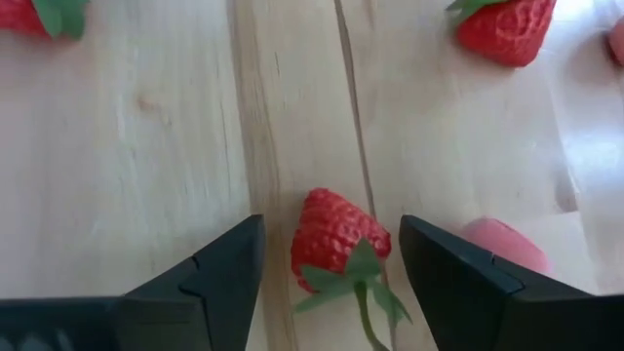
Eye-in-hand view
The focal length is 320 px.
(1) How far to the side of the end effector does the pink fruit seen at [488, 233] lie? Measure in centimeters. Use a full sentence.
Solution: In the left-right direction, the pink fruit seen at [488, 233] is displaced from the claw by 5.2 cm to the right.
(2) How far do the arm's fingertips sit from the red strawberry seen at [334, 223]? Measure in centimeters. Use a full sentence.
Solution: The red strawberry seen at [334, 223] is located 1.1 cm from the end effector's fingertips.
